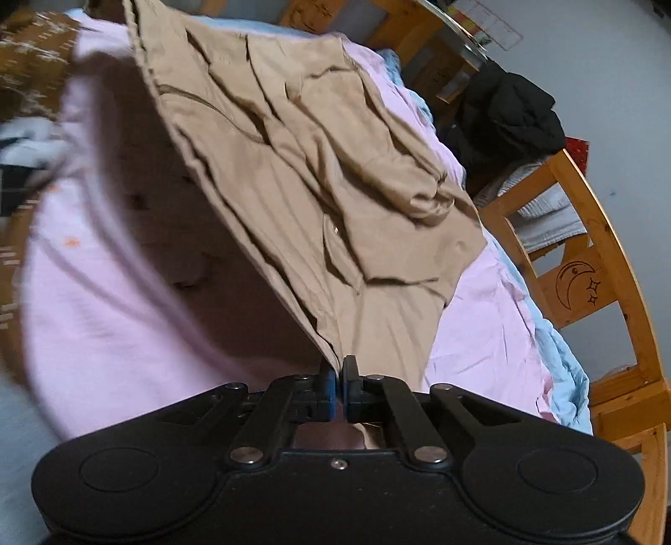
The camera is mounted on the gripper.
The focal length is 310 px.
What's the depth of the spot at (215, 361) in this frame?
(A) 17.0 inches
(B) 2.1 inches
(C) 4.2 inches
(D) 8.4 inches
D
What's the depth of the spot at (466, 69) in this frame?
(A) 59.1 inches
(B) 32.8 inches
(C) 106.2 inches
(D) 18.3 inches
B
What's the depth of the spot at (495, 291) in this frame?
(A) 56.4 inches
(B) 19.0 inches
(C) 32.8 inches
B
